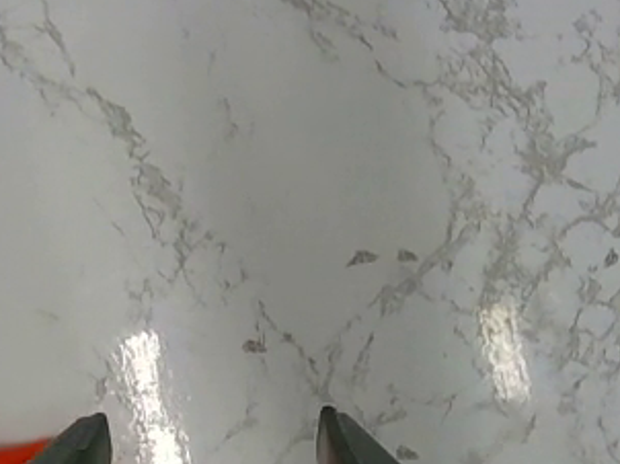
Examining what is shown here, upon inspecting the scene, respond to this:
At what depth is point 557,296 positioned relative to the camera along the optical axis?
1.232 ft

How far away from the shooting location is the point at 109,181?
359mm

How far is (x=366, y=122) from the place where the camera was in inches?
14.60

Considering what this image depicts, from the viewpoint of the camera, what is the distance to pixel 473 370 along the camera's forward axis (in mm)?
370

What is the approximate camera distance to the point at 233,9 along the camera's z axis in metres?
0.368

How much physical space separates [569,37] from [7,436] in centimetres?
30.9

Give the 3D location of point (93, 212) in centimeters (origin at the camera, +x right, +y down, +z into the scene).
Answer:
(-9.7, -0.9, 35.8)

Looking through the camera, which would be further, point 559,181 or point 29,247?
point 559,181

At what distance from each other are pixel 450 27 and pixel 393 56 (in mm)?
28

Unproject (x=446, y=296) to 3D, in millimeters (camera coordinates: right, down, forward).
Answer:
(61, 30, 371)

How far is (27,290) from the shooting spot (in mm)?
353

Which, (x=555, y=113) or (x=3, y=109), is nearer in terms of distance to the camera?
(x=3, y=109)

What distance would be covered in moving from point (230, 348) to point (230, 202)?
0.066 m

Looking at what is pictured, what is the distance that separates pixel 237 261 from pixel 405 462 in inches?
4.72

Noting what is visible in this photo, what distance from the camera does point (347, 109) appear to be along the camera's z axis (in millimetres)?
370

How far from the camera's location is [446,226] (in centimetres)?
37.2

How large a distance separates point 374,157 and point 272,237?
5.8cm

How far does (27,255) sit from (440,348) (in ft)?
0.628

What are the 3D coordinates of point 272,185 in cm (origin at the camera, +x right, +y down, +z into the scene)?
(-1.7, -2.0, 36.6)

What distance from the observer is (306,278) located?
365 mm
